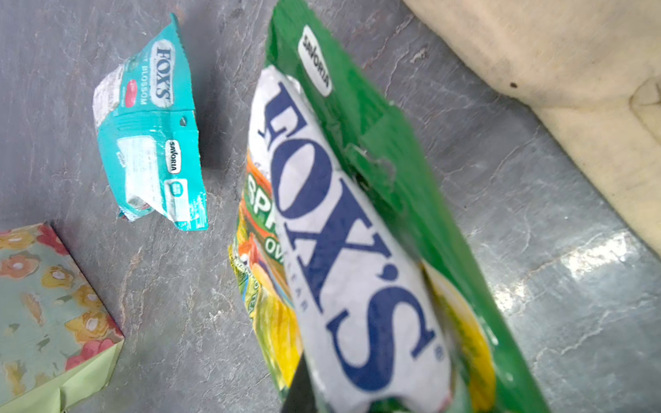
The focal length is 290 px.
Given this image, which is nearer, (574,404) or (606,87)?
(606,87)

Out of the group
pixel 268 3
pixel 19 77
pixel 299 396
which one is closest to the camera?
pixel 299 396

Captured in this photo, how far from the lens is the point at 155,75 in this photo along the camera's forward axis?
190mm

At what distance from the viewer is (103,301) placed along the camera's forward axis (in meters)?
0.382

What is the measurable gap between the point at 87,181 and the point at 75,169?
0.029m

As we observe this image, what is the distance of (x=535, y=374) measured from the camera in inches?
6.18

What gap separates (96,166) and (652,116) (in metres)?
0.456

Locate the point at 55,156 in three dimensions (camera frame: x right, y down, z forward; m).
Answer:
(-0.362, -0.063, 0.376)

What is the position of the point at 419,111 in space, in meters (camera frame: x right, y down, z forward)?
(0.050, -0.050, 0.157)

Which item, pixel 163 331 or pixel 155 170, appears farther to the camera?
pixel 163 331

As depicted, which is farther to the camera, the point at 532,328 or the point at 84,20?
the point at 84,20

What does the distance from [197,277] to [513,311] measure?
0.256 metres

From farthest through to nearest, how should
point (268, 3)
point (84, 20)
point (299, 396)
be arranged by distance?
point (84, 20)
point (268, 3)
point (299, 396)

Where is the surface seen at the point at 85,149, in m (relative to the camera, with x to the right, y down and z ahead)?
(-0.290, -0.065, 0.338)

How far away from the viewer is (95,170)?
33.4 centimetres

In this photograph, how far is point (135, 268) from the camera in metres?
0.329

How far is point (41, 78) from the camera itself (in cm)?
36.0

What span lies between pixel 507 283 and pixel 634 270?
0.167ft

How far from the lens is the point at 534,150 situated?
5.39 inches

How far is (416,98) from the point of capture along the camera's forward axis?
0.513 feet

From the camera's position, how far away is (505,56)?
12.2 centimetres

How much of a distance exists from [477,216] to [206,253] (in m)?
0.226

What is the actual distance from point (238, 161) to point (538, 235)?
201 mm
